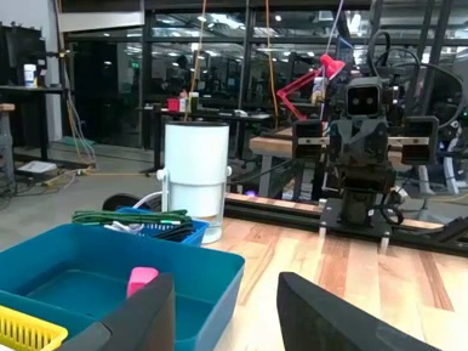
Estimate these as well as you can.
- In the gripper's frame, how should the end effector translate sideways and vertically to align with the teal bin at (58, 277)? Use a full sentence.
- In the end effector's frame, pointing the fingers straight at the teal bin at (58, 277) calls for a shift of 18.9 cm left and 18.7 cm down.
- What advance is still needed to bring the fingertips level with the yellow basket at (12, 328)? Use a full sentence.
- Moving straight along its axis, the tool tip reaches the level of the yellow basket after 19.2 cm.
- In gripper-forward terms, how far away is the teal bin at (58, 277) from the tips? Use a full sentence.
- The approach-axis offset between the TCP and the teal bin is 36.0 cm.
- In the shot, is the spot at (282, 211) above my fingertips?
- Yes.
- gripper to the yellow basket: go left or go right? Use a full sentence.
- To line up with the yellow basket, the gripper must shift left.
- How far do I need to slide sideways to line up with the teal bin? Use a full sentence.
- The left/right displacement of the teal bin relative to the tool tip is 18.9 cm left.
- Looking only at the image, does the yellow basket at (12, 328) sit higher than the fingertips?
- No.
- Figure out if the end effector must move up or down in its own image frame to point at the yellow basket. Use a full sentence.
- In this camera frame, the fingers aim at the yellow basket once they move down.
